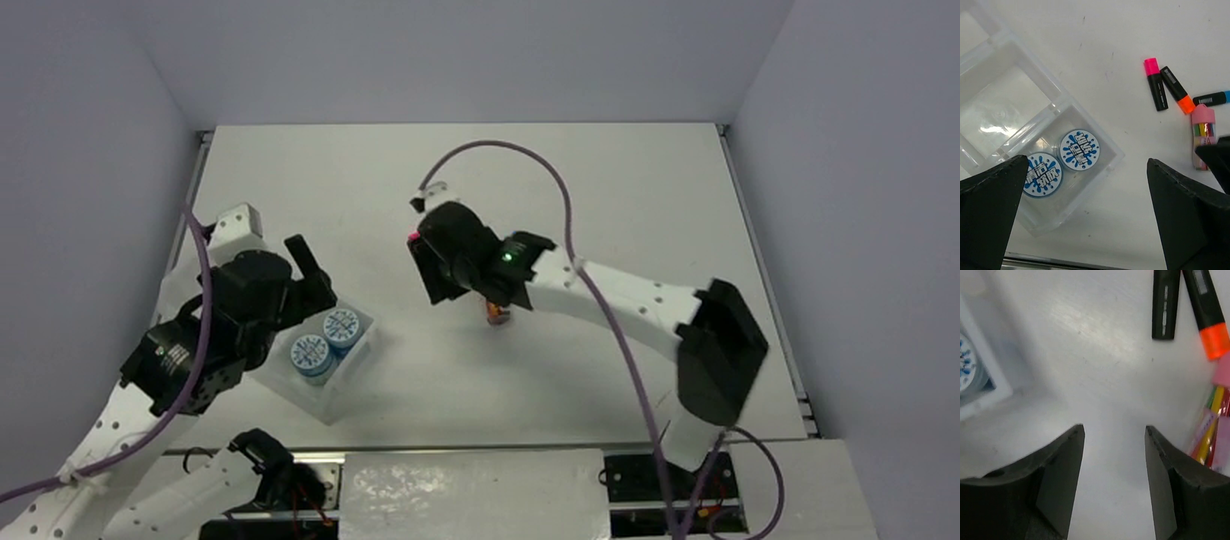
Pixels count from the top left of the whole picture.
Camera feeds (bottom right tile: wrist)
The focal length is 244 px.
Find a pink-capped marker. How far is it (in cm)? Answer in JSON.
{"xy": [1165, 296], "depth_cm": 24.8}
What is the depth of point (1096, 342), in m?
0.27
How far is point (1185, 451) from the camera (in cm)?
27.9
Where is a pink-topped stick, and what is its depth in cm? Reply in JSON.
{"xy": [1226, 407], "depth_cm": 23.3}
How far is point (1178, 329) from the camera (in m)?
0.26
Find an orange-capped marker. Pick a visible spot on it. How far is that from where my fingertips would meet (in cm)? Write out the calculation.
Where the fingertips would meet: at (1113, 430), depth ≈ 14.9 cm
Orange-capped marker: at (1205, 305), depth ≈ 24.6 cm
Ahead = object depth - fingertip depth = 24.6 - 14.9 = 9.7 cm
Right of the fingertips ≈ 9.0 cm
Down from the fingertips ≈ -11.5 cm
Straight-line distance = √(ahead² + right² + down²) = √(9.7² + 9.0² + (-11.5)²) = 17.5 cm
